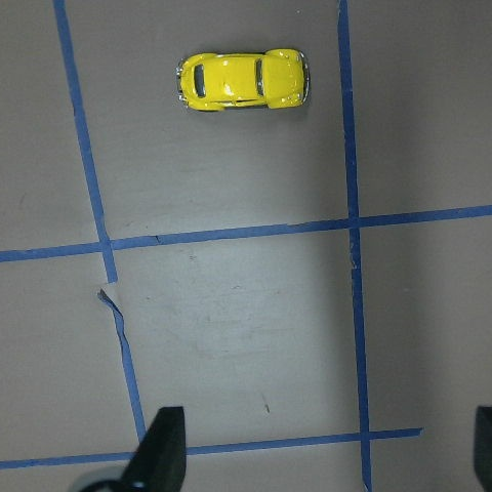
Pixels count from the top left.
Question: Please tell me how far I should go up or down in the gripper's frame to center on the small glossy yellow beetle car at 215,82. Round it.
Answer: Up 17 cm.

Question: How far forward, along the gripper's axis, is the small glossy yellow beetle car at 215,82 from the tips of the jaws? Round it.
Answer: 25 cm.

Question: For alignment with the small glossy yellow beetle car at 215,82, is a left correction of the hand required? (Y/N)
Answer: Y.

